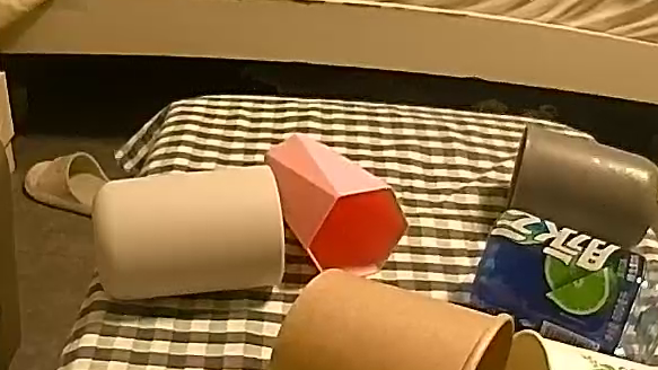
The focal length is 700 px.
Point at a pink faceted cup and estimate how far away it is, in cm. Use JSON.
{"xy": [338, 204], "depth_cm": 39.0}
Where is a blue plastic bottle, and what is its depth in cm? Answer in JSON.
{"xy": [575, 278], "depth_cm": 33.5}
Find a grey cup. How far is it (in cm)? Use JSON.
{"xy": [586, 170], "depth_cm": 42.8}
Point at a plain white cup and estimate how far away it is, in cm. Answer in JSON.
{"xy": [191, 232], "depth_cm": 37.0}
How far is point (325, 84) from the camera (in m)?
1.442
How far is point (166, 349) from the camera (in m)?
0.371
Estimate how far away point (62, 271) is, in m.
1.189
